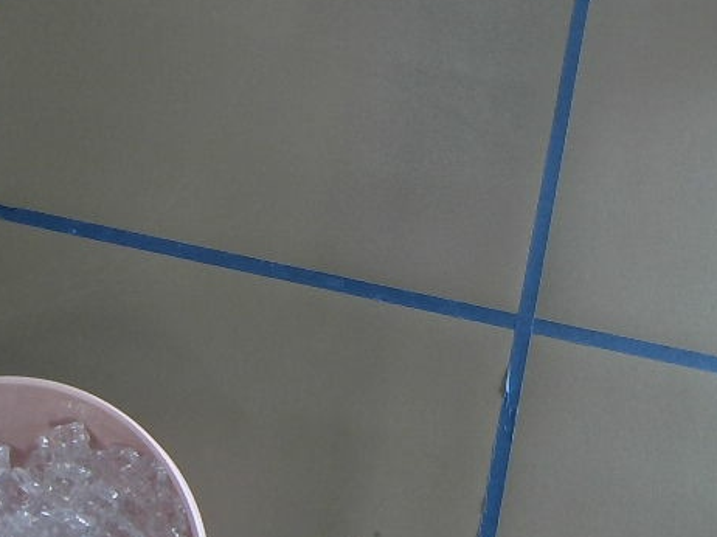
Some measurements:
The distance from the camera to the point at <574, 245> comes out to 45.2 cm.
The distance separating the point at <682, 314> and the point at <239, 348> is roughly 27.6 cm.
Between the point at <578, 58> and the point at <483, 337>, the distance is 20.6 cm.
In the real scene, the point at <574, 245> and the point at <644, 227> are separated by 4.8 cm, point to point.
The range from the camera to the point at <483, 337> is 44.1 cm.
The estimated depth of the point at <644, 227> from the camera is 45.4 cm.
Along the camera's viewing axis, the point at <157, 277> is 45.7 cm out.
